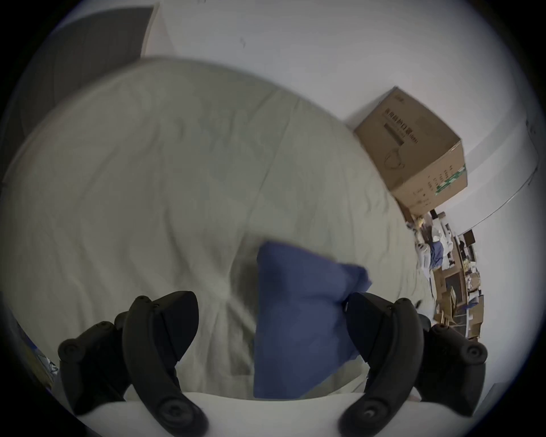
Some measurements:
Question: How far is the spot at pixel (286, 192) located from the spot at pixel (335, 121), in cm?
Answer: 79.5 cm.

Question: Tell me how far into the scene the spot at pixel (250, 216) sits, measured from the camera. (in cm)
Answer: 22.3 cm.

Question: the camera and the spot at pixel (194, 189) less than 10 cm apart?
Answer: No.

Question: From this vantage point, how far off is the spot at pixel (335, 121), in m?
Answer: 0.783 m.

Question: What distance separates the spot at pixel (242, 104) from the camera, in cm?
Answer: 37.3 cm.

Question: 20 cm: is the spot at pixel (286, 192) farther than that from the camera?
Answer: Yes.

